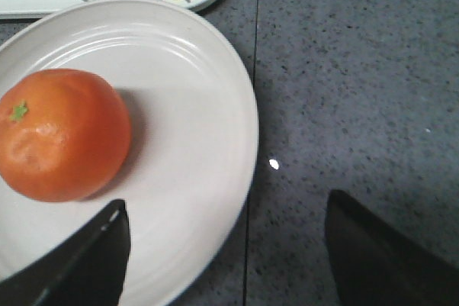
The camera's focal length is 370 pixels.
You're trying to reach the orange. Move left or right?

left

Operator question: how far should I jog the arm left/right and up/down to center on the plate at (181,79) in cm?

2.9 centimeters to the left and 1.1 centimeters up

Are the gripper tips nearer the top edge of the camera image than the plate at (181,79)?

no

